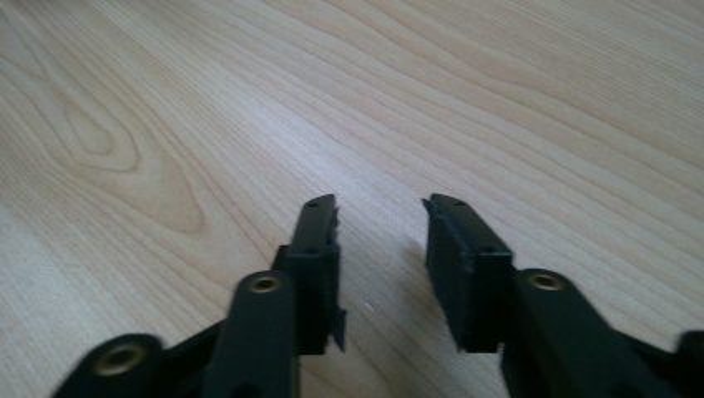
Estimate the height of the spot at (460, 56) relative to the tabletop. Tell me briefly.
It's 0.0 cm up.
